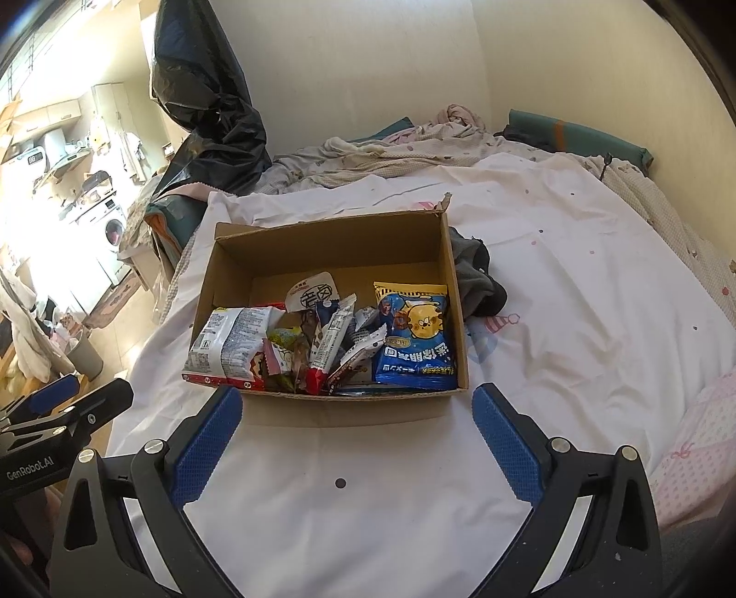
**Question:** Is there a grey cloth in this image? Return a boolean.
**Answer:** True

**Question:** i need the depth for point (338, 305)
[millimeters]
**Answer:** Approximately 331 mm.

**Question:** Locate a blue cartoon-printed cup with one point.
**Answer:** I'd need a view that shows the blue cartoon-printed cup, and this one doesn't.

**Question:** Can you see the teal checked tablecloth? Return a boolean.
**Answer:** False

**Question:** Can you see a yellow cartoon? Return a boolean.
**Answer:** True

